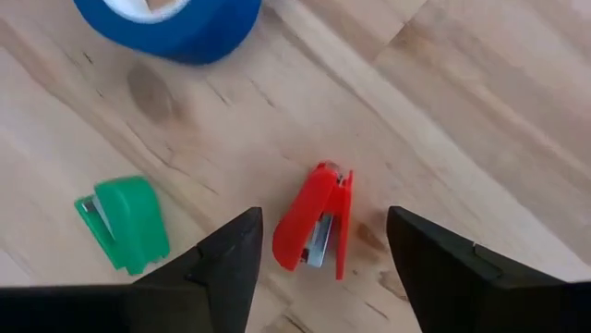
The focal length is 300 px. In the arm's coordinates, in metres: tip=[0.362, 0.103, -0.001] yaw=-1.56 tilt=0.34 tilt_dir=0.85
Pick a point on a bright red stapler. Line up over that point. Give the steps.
Bright red stapler: at (314, 220)
Where the gripper would land: (330, 218)
Gap right in the image ≈ -0.004 m
Gap up in the image ≈ 0.001 m
Image right, in the arm's axes = (cos(yaw), sin(yaw)) = (cos(-1.56), sin(-1.56)) = (0.011, -1.000)
Image up, in the arm's axes = (-sin(yaw), cos(yaw)) = (1.000, 0.011)
Move = gap right * image right + gap up * image up = -0.004 * (0.011, -1.000) + 0.001 * (1.000, 0.011) = (0.001, 0.004) m
Goal = tip + move = (0.362, 0.103) + (0.001, 0.004) = (0.363, 0.107) m
Distance to move = sqrt(0.001^2 + 0.004^2) = 0.004 m
Lined up before the move (within 0.02 m)? 0.004 < 0.02, so yes
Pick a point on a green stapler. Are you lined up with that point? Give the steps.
Green stapler: at (125, 222)
Where the gripper would land: (330, 218)
Gap right in the image ≈ -0.078 m
Gap up in the image ≈ -0.004 m
Image right, in the arm's axes = (cos(yaw), sin(yaw)) = (cos(-1.56), sin(-1.56)) = (0.011, -1.000)
Image up, in the arm's axes = (-sin(yaw), cos(yaw)) = (1.000, 0.011)
Move = gap right * image right + gap up * image up = -0.078 * (0.011, -1.000) + (-0.004) * (1.000, 0.011) = (-0.005, 0.078) m
Goal = tip + move = (0.362, 0.103) + (-0.005, 0.078) = (0.357, 0.181) m
Distance to move = sqrt((-0.005)^2 + 0.078^2) = 0.078 m
Lined up (within 0.02 m)? 0.078 >= 0.02, so no
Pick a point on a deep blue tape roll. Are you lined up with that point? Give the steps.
Deep blue tape roll: at (185, 22)
Where the gripper would land: (330, 218)
Gap right in the image ≈ -0.043 m
Gap up in the image ≈ 0.065 m
Image right, in the arm's axes = (cos(yaw), sin(yaw)) = (cos(-1.56), sin(-1.56)) = (0.011, -1.000)
Image up, in the arm's axes = (-sin(yaw), cos(yaw)) = (1.000, 0.011)
Move = gap right * image right + gap up * image up = -0.043 * (0.011, -1.000) + 0.065 * (1.000, 0.011) = (0.065, 0.044) m
Goal = tip + move = (0.362, 0.103) + (0.065, 0.044) = (0.427, 0.147) m
Distance to move = sqrt(0.065^2 + 0.044^2) = 0.078 m
Lined up (within 0.02 m)? 0.078 >= 0.02, so no
